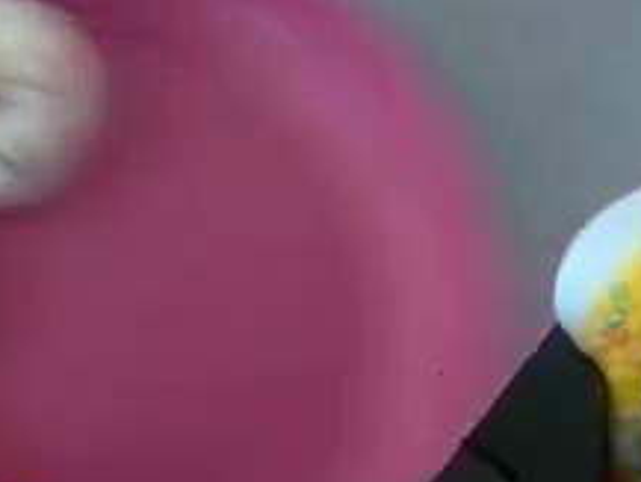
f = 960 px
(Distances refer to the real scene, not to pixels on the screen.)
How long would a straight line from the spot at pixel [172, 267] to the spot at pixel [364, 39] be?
roughly 2.9 inches
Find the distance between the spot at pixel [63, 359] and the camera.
roughly 9.8 inches
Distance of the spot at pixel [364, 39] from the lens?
roughly 9.2 inches
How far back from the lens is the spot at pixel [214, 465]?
roughly 9.5 inches
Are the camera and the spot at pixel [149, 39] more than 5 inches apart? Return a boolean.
true
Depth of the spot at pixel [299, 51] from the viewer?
roughly 9.7 inches
